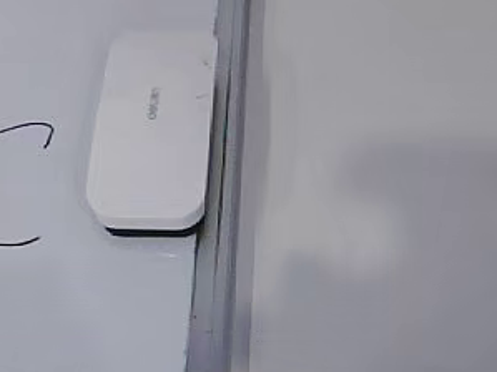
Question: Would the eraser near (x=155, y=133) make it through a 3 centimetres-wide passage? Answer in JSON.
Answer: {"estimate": false}

